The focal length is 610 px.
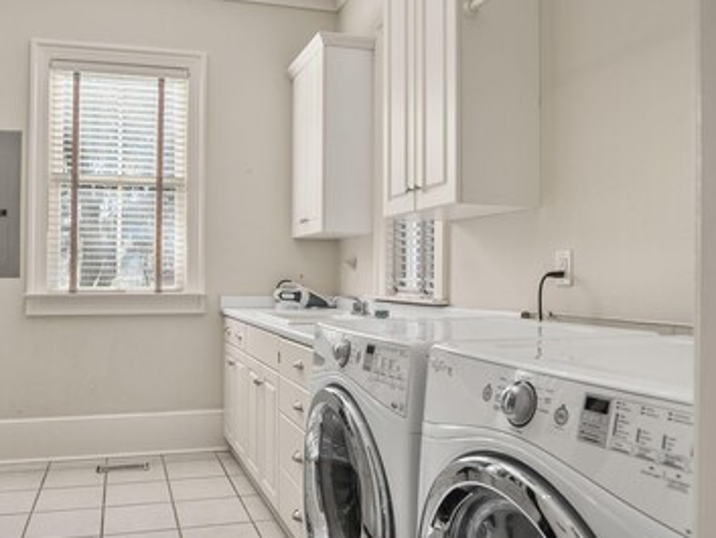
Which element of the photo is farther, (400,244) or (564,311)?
(400,244)

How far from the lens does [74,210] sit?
3589 mm

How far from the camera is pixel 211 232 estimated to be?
3.89 meters

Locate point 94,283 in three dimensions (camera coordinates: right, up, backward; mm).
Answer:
(-1657, -88, -3630)

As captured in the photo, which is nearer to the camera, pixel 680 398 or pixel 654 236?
pixel 680 398

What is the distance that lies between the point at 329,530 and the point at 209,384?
90.8 inches

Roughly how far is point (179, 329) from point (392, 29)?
218 centimetres

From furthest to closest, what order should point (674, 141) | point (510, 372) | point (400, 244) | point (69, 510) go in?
point (400, 244) > point (69, 510) > point (674, 141) > point (510, 372)

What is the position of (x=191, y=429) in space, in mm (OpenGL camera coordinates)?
(-1077, -1034, -3767)

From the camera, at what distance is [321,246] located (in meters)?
4.17

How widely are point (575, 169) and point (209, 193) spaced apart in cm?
238

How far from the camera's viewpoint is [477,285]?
2689 millimetres

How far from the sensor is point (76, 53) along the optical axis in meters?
3.59

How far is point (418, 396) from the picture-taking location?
131cm

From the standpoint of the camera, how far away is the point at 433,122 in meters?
2.46

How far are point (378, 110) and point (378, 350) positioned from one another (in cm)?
234

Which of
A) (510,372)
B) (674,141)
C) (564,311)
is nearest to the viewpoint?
(510,372)

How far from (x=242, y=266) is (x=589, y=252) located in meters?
2.38

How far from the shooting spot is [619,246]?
2.01 meters

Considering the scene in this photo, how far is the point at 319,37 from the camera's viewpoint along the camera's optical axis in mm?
3511

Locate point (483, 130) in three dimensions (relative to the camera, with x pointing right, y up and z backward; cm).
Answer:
(44, 49, -232)

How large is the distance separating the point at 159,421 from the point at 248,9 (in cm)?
273

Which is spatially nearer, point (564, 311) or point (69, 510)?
point (564, 311)
